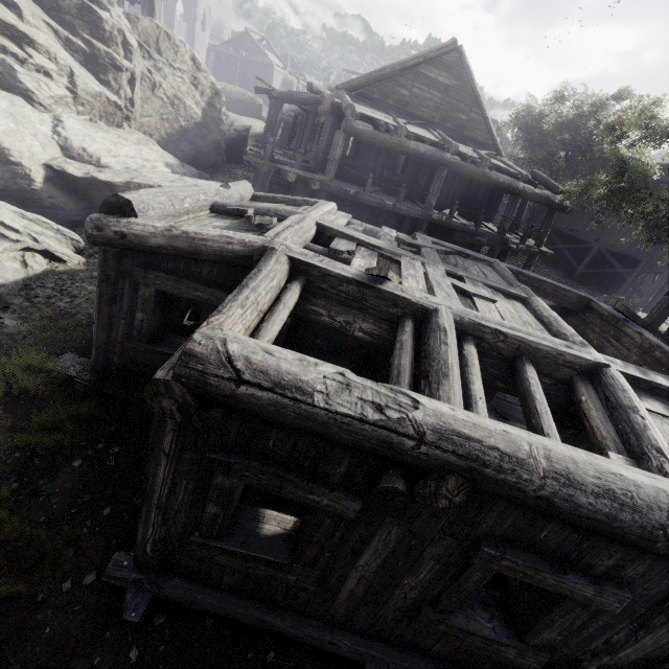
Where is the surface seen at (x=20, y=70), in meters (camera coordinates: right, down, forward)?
(-8.88, -7.47, 9.46)

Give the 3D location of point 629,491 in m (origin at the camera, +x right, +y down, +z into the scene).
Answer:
(2.18, 1.16, 2.47)

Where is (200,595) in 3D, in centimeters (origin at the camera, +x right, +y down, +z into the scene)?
(-143, 277, 356)

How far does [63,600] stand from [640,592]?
5.45 m

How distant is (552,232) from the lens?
2842 centimetres

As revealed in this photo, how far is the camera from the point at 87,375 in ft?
18.2

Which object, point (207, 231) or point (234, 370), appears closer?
point (234, 370)

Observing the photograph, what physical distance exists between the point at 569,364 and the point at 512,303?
6.02ft

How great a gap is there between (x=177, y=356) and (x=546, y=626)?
4.12m

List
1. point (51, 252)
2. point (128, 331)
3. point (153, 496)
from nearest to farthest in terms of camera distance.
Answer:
1. point (153, 496)
2. point (128, 331)
3. point (51, 252)

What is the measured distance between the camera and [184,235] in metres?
4.35

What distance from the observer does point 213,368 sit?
2410 millimetres

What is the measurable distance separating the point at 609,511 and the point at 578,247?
31.1m

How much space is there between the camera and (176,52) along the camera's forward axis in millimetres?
15297

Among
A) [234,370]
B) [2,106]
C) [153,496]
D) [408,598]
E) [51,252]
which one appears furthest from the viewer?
[2,106]

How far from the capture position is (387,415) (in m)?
2.41

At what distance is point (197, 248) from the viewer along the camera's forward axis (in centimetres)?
437

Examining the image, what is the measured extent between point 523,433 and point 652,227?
16.7m

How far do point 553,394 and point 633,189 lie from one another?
1466 centimetres

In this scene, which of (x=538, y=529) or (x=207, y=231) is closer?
(x=538, y=529)

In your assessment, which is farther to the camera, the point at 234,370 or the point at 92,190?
the point at 92,190

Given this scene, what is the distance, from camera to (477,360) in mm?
3979

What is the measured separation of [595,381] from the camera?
417 cm
